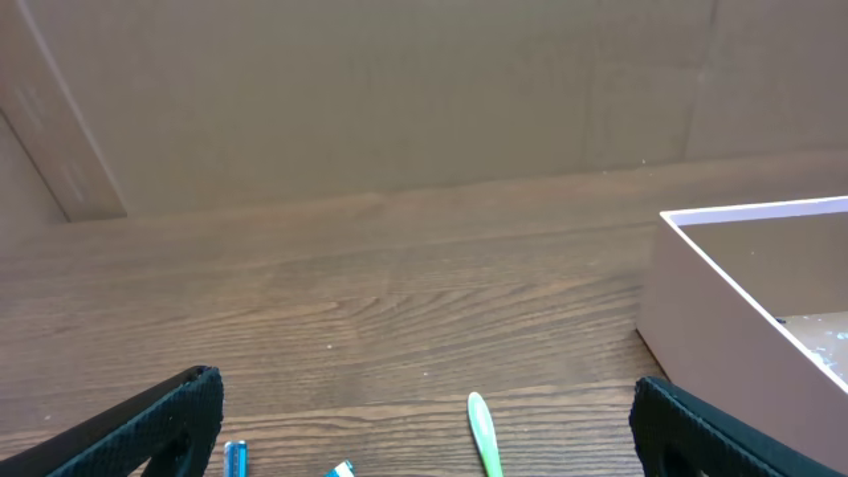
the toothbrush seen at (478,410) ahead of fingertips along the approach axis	13.3 centimeters
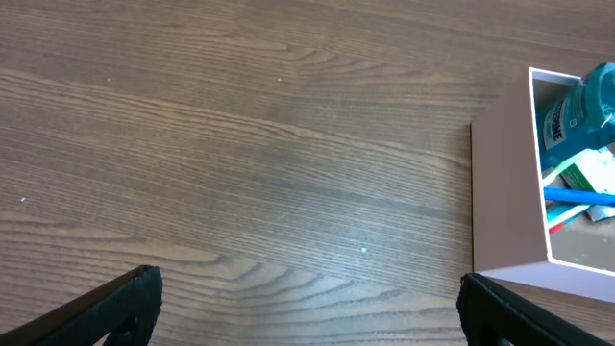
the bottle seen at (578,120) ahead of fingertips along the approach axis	18.5 centimeters
